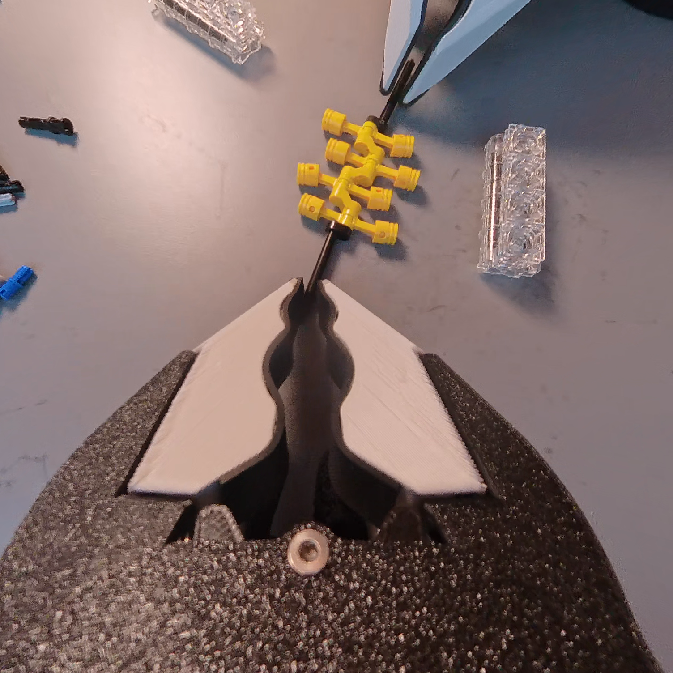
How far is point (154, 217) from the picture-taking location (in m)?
0.158

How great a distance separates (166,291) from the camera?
151mm

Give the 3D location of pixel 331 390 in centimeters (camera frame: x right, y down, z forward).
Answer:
(-0.3, 2.2, 14.8)

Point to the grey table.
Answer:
(165, 358)

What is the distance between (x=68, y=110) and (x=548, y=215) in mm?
239

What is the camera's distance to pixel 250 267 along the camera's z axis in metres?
0.157

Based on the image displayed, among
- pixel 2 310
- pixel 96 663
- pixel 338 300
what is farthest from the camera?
pixel 2 310

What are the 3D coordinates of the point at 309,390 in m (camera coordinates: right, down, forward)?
(-0.011, 0.022, 0.147)

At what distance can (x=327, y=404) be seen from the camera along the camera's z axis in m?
0.147

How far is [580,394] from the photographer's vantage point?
0.156 metres

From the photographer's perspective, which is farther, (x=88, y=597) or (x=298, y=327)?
(x=298, y=327)

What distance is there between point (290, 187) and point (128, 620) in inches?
6.41

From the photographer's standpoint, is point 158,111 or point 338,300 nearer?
point 338,300

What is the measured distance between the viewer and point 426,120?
18.3 cm

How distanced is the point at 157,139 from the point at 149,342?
10.2 cm

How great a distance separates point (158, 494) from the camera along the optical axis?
6.3 cm

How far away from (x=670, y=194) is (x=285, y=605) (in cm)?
24.0

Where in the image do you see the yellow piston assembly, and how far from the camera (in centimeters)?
(358, 177), 16.4 centimeters

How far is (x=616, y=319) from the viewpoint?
0.543 ft
